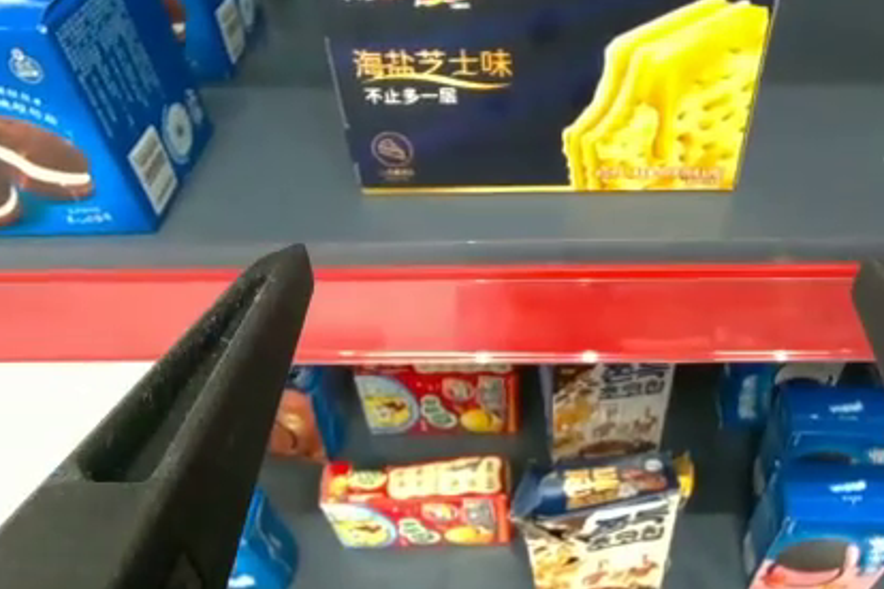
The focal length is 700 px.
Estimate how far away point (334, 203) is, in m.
0.29
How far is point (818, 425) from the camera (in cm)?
54.4
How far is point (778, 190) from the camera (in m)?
0.29
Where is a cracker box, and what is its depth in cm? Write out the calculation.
Location: (549, 67)
Opposite edges: (329, 55), (763, 55)
Apparent size = 763 - 329 = 434 px
Real size ≈ 15.5 cm
Depth = focal length · real size / apparent size = 700 · 15.5 / 434 = 25.0 cm
